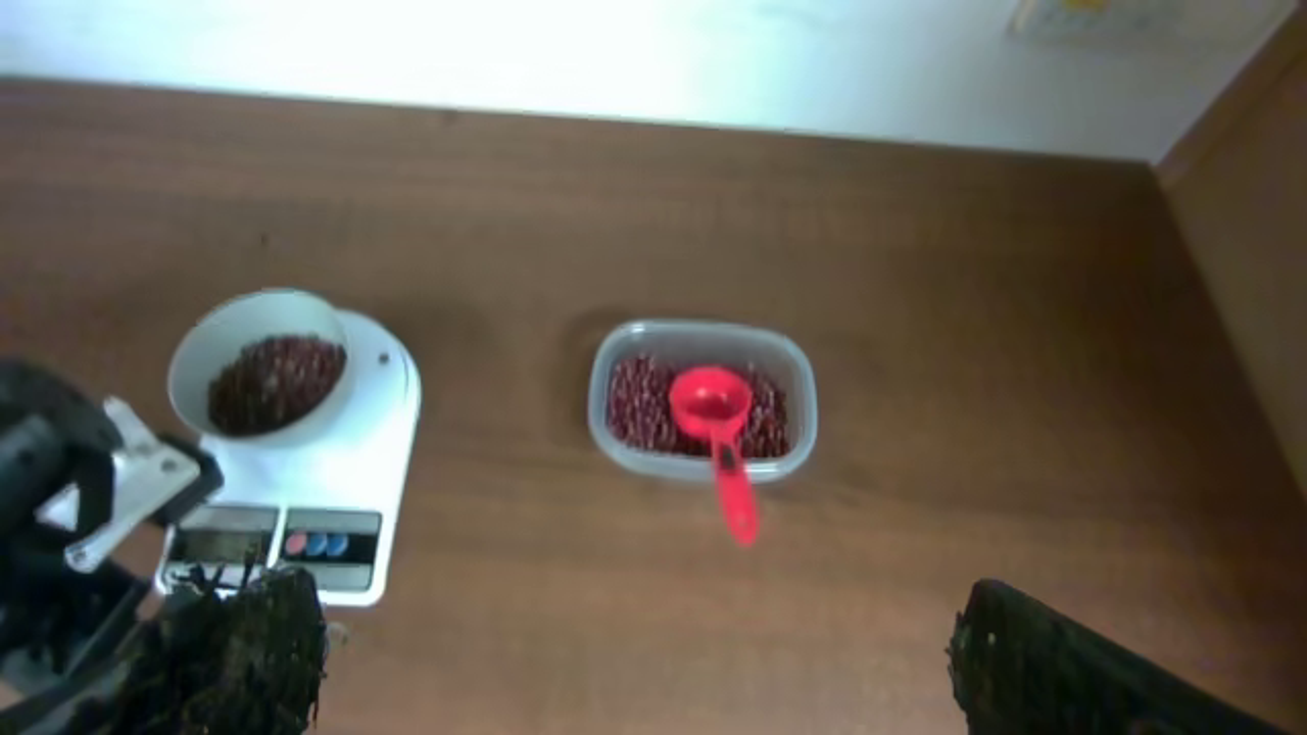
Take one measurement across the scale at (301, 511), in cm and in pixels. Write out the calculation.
Physical span ≈ 15.1 cm
Opposite edges: (201, 441), (402, 480)
Span in the image = √((402 - 201)² + (480 - 441)²) = 205 px
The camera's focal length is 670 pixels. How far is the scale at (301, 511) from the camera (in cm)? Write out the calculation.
Distance from the camera = focal length × physical span / span in the image = 670 × 15.1 / 205 = 49.4 cm
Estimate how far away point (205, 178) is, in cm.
65.1
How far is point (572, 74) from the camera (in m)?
0.68
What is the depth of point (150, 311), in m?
0.57
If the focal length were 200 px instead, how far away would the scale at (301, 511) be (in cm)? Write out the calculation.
Distance from the camera = focal length × physical span / span in the image = 200 × 15.1 / 205 = 14.7 cm
